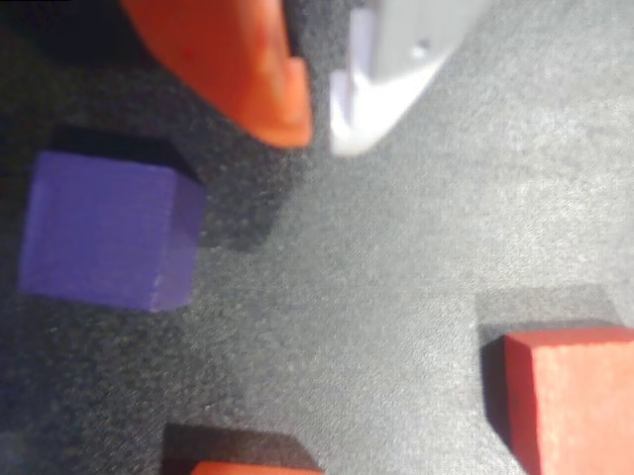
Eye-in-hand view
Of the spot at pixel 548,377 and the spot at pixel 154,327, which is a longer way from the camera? The spot at pixel 154,327.
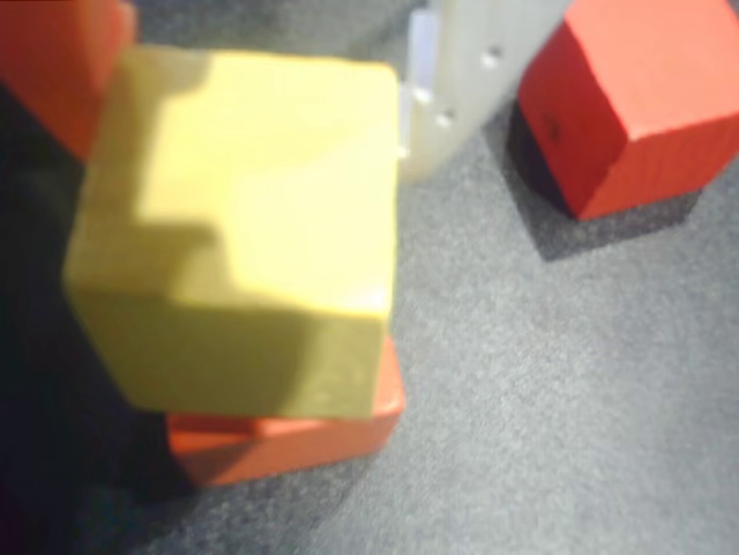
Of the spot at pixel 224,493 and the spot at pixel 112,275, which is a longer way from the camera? The spot at pixel 224,493.
